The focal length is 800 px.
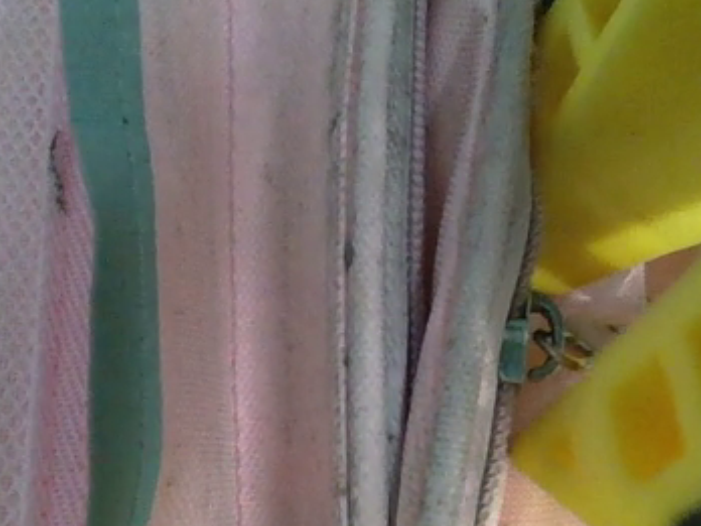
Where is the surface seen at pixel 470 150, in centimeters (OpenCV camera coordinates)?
(1.3, -1.2, 9.0)

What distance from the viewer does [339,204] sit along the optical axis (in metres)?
0.091

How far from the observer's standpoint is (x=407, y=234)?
0.089 meters

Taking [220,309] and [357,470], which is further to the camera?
[220,309]

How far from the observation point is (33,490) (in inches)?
3.59

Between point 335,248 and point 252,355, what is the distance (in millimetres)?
19

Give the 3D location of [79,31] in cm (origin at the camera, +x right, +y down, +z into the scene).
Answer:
(-3.4, -2.8, 10.4)

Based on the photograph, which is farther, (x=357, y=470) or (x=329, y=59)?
(x=329, y=59)

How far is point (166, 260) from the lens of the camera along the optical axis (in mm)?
100

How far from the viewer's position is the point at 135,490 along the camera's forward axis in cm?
9.1

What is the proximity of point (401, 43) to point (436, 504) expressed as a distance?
0.052 metres

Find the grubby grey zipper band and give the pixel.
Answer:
[401, 271]

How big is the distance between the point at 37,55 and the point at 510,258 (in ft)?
0.223

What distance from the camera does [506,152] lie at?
0.295 ft

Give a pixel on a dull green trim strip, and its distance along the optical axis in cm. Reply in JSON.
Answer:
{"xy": [109, 271], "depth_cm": 9.8}

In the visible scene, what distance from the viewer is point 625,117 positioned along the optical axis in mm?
94

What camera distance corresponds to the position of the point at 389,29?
0.094 meters

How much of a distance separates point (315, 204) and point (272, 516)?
0.039 meters
